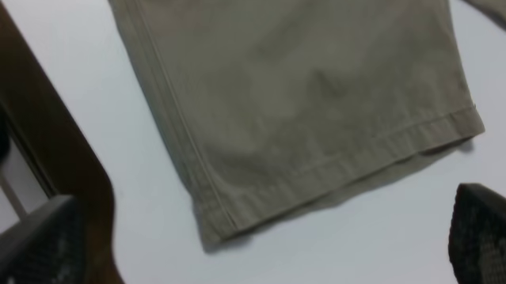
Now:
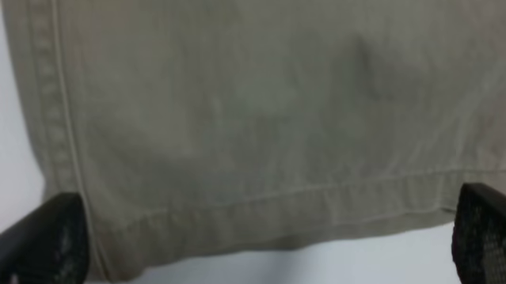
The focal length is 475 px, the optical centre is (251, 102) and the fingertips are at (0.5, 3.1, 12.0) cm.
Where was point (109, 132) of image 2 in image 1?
[214, 148]
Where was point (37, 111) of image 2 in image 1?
[180, 150]
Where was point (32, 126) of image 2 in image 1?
[180, 160]
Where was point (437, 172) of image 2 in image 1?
[400, 129]
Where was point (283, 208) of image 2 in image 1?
[318, 174]
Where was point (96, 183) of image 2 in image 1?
[215, 176]
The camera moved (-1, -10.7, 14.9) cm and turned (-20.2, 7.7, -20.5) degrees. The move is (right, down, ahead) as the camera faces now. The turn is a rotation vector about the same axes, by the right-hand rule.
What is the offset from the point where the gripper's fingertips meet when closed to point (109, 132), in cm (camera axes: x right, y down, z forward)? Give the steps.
Match in image 1: (214, 148)
Lens distortion: small
Corrected for the turn = (214, 148) rotated by (20.2, -7.7, 20.5) degrees = (163, -49)
Shift in y = -49 − 132 = -181 px
Pixels from centre = -49 − 102 = -151 px
Depth = (focal length × move down − pixels from centre × move ahead) / shift = (475 × (-10.7) − (-151) × 14.9) / (-181) = (-5082.5 − (-2249.9)) / (-181) = -2832.6 / (-181) = 15.6 cm
Right of the camera = (x − centre x) × depth / focal length = (109 − 251) × 15.6 / 475 = -4.7 cm
Down from the camera = (y − centre y) × depth / focal length = (132 − 102) × 15.6 / 475 = 1.0 cm
From the fingertips = (right, down, depth) − fingertips = (-4.7, 1.0, 15.6) − (0.5, 3.1, 12.0) = (-5.2, -2.1, 3.6) cm
Would the fingertips close on that exact spot? no
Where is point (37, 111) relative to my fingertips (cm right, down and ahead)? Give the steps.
Match in image 1: (180, 150)
Lens distortion: small
Corrected for the turn = (180, 150) rotated by (20.2, -7.7, 20.5) degrees = (128, -61)
Shift in y = -61 − 111 = -172 px
Pixels from centre = -61 − 102 = -163 px
Depth = (focal length × move down − pixels from centre × move ahead) / shift = (475 × (-10.7) − (-163) × 14.9) / (-172) = (-5082.5 − (-2428.7)) / (-172) = -2653.8 / (-172) = 15.4 cm
Right of the camera = (x − centre x) × depth / focal length = (37 − 251) × 15.4 / 475 = -6.9 cm
Down from the camera = (y − centre y) × depth / focal length = (111 − 102) × 15.4 / 475 = 0.3 cm
From the fingertips = (right, down, depth) − fingertips = (-6.9, 0.3, 15.4) − (0.5, 3.1, 12.0) = (-7.4, -2.8, 3.4) cm
Would the fingertips close on that exact spot? no
